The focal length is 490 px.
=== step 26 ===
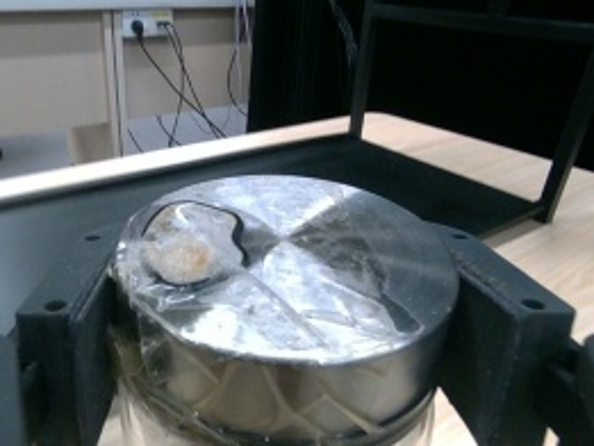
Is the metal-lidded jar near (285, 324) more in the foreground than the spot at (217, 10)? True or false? True.
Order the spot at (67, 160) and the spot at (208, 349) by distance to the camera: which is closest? The spot at (208, 349).
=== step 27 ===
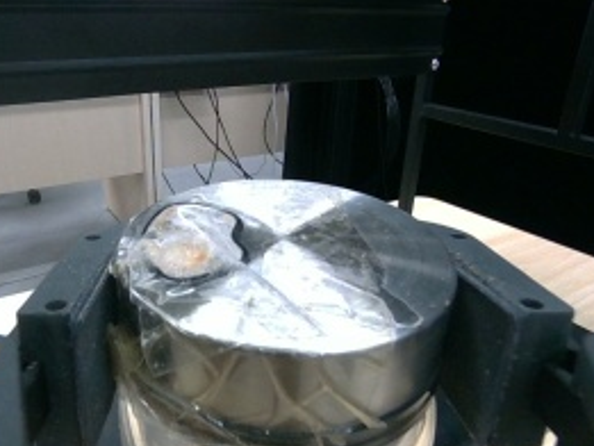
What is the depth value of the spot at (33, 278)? 61.2 inches.
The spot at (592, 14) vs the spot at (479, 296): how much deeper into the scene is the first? 9.1 inches.
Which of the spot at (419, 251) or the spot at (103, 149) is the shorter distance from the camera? The spot at (419, 251).
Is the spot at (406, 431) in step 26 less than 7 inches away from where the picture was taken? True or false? True.
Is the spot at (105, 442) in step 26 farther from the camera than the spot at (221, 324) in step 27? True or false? True.
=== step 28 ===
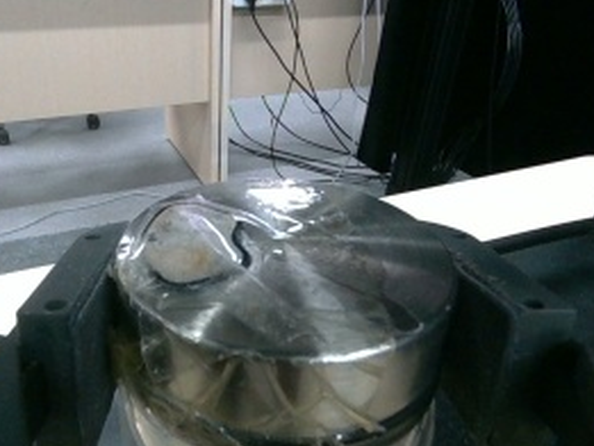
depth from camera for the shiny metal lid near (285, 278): 3.1 inches.
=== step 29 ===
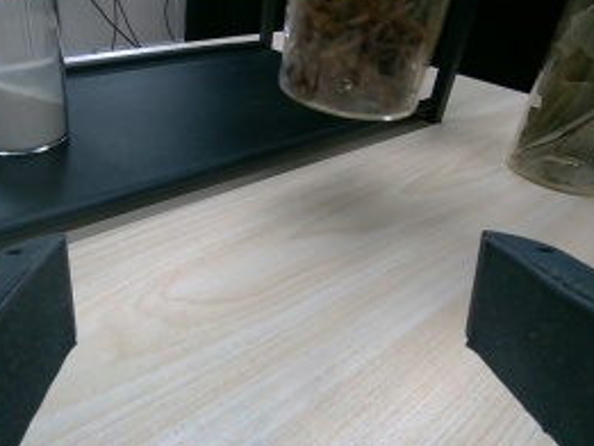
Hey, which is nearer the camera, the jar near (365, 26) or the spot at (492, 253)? The spot at (492, 253).
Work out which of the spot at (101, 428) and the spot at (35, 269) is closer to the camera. The spot at (35, 269).
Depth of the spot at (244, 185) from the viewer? 10.6 inches.
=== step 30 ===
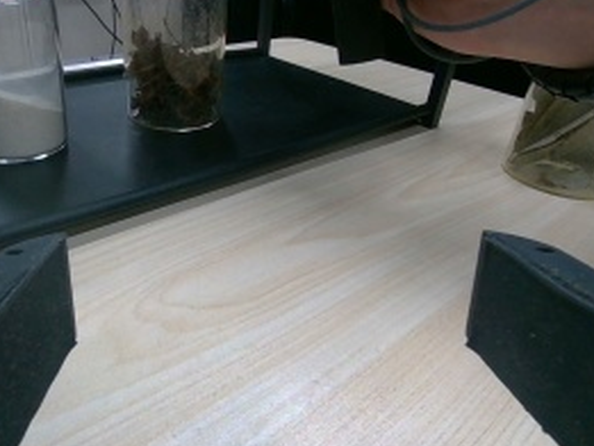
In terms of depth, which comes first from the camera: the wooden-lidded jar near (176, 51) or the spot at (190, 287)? The spot at (190, 287).
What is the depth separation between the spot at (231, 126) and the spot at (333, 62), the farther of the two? 8.6 inches.
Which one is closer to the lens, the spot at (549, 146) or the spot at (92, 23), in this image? The spot at (549, 146).
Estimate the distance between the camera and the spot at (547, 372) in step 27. 2.9 inches.
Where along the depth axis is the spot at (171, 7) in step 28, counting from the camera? 50.5 inches.
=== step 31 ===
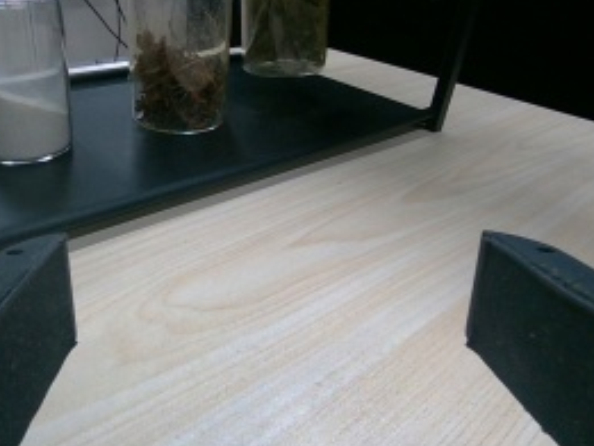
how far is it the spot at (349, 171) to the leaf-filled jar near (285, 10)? 5.0 inches.
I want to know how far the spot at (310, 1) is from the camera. 13.7 inches.
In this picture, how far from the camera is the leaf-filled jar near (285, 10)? 13.6 inches.
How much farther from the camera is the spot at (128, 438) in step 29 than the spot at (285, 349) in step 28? 2.7 inches.
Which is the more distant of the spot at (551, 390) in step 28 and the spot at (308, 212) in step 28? The spot at (308, 212) in step 28.
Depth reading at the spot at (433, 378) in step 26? 3.2 inches.
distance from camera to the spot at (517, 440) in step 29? 6.2 inches.
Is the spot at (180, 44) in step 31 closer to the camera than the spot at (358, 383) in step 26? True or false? False.
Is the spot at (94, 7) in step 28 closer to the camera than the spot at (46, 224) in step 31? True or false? False.
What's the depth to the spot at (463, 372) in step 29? 7.0 inches.
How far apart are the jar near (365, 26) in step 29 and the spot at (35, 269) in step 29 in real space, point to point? 6.4 inches.
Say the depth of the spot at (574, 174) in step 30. 12.2 inches.
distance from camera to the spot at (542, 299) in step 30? 3.3 inches.
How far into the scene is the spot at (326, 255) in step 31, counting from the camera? 9.1 inches.
